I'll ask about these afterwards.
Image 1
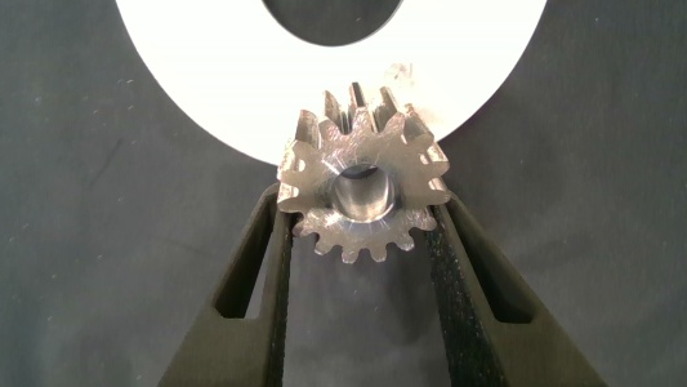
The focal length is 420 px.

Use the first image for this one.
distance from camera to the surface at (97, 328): 19 cm
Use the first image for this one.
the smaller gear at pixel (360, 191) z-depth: 11 cm
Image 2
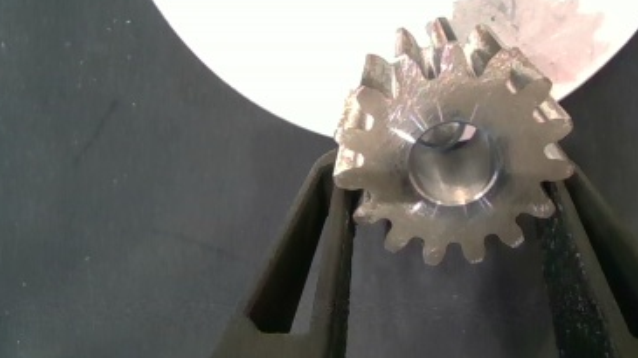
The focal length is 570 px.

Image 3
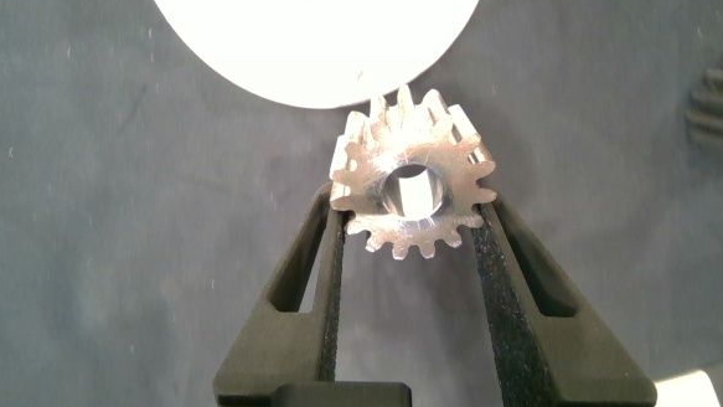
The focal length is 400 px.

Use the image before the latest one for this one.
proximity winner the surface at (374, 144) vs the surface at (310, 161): the surface at (374, 144)
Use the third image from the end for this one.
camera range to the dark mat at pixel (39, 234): 17 cm
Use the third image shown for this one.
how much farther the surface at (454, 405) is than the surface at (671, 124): 6 cm
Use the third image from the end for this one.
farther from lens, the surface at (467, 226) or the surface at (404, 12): the surface at (404, 12)
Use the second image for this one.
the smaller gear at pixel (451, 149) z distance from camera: 10 cm
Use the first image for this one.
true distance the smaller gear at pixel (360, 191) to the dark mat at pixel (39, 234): 14 cm
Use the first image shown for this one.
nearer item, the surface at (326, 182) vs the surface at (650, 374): the surface at (326, 182)
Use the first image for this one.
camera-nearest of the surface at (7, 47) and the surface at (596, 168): the surface at (7, 47)
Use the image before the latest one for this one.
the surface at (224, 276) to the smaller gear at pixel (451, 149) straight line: 11 cm
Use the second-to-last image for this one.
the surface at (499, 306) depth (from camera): 18 cm
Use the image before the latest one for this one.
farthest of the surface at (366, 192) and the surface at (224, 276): the surface at (224, 276)
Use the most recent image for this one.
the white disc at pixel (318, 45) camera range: 17 cm
